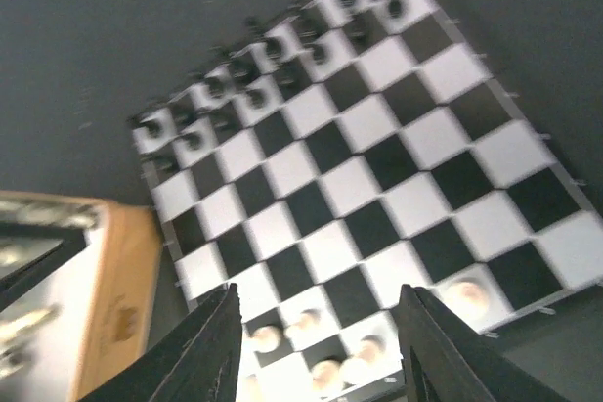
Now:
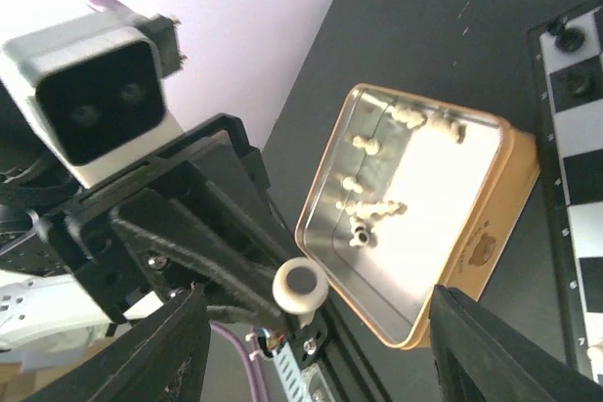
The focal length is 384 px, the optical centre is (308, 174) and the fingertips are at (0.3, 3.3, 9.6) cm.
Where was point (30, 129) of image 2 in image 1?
out of view
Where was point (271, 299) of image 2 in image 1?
out of view
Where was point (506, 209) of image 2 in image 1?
[138, 278]
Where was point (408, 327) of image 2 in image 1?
out of view
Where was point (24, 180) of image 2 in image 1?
out of view
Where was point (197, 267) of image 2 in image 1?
out of view
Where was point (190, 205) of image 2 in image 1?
out of view
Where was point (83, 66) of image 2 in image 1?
out of view
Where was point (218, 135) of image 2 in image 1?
out of view
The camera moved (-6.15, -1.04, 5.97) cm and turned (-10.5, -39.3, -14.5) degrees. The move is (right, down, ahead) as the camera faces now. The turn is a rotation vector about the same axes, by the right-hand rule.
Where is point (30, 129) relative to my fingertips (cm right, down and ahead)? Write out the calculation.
Match in image 1: out of view, so can't triangulate
Estimated depth: about 18.7 cm
Right of the camera: about -13.8 cm
Down from the camera: about -2.2 cm
Offset = (right, down, depth) - fingertips = (-13.8, -2.2, 18.7) - (0.3, 3.3, 9.6) = (-14.1, -5.5, 9.1) cm
Would closing now pinch that exact spot? no
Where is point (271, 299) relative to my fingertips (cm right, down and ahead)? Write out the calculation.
Match in image 1: out of view, so can't triangulate
Estimated depth: about 12.7 cm
Right of the camera = (x - centre x) * depth / focal length = (271 - 308) * 12.7 / 384 = -1.2 cm
Down from the camera = (y - centre y) * depth / focal length = (299 - 174) * 12.7 / 384 = 4.1 cm
Offset = (right, down, depth) - fingertips = (-1.2, 4.1, 12.7) - (0.3, 3.3, 9.6) = (-1.5, 0.8, 3.1) cm
Would closing now pinch that exact spot? no
